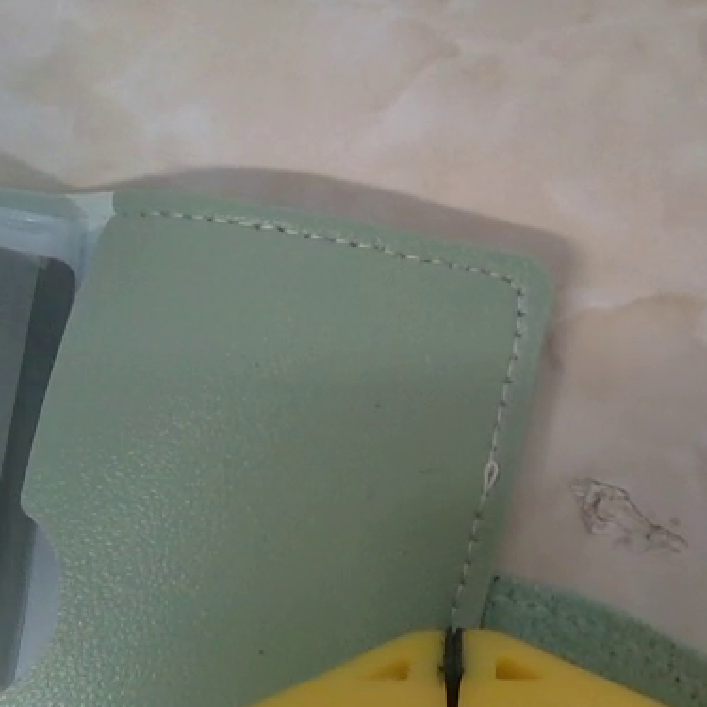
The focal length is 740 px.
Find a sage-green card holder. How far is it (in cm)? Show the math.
Position in the image: (289, 400)
Endpoints: (23, 500), (482, 596)
Size in pixels = sqrt((482 - 23)^2 + (596 - 500)^2) = 469 px
Real size: about 6.2 cm
Depth = focal length * real size / size in pixels = 740 * 6.2 / 469 = 9.8 cm
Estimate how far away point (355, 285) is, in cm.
9.7
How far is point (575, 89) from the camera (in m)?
0.10
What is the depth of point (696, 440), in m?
0.10
